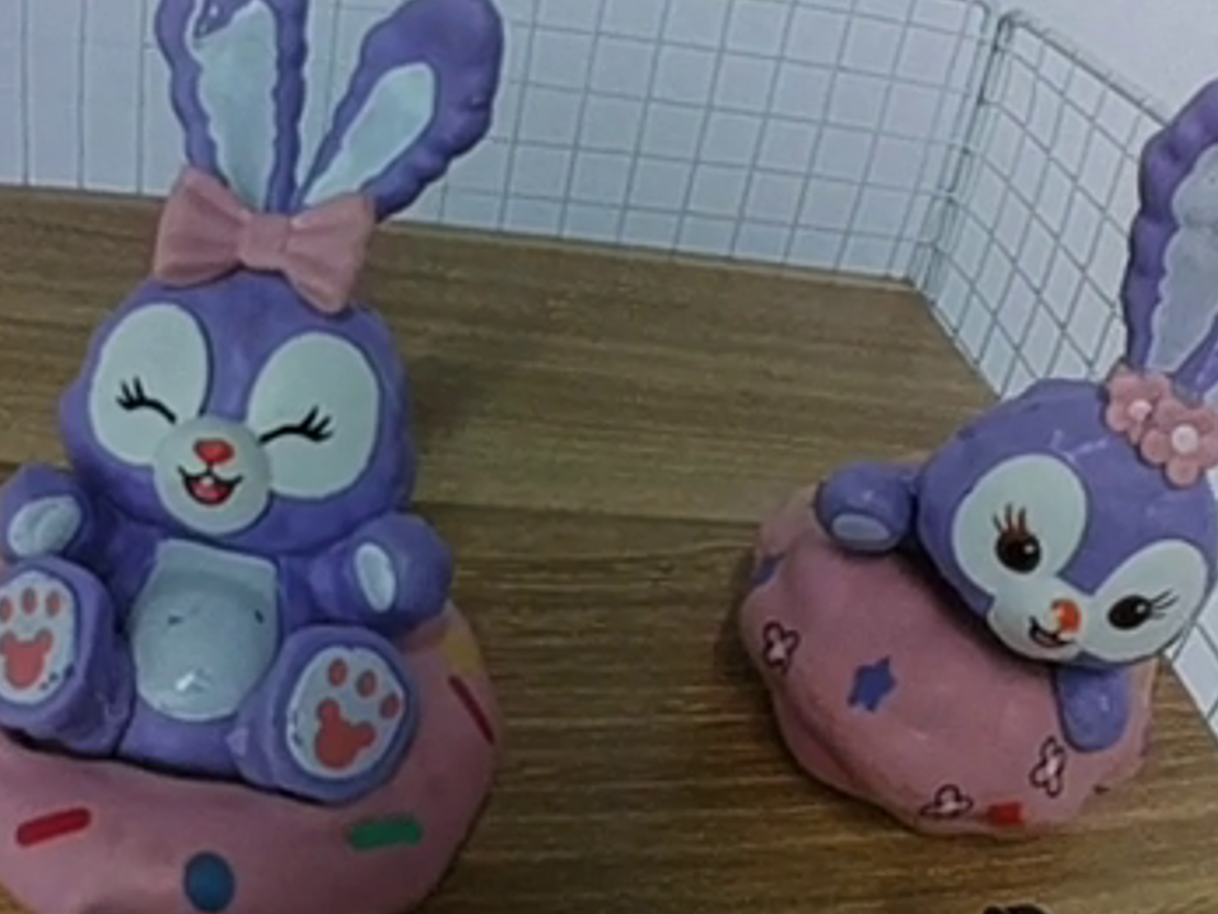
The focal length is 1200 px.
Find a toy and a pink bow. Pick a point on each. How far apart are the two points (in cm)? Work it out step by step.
Toy: at (964, 614), depth ≈ 12.6 cm
Pink bow: at (215, 236), depth ≈ 11.6 cm
Gap in the image plane ≈ 8.9 cm
Depth gap = 12.6 - 11.6 = 1.0 cm
Total distance = sqrt(gap in the image plane^2 + depth gap^2) = sqrt(8.9^2 + 1.0^2) = 9.0 cm
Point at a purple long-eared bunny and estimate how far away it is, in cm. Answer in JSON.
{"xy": [208, 597], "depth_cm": 10.8}
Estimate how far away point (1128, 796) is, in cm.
14.5
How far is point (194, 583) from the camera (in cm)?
10.9
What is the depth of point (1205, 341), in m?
0.108
